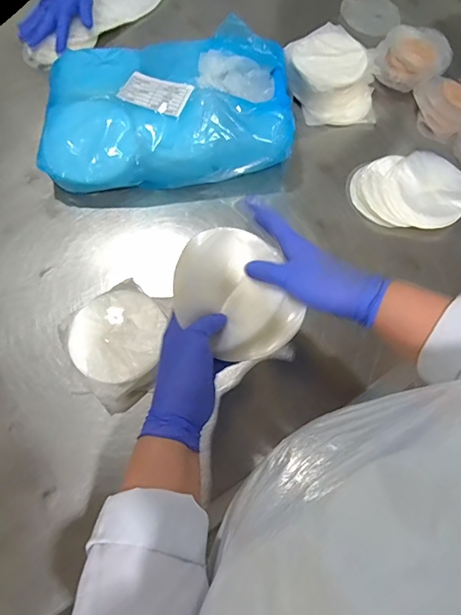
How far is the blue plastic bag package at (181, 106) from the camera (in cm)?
71.2
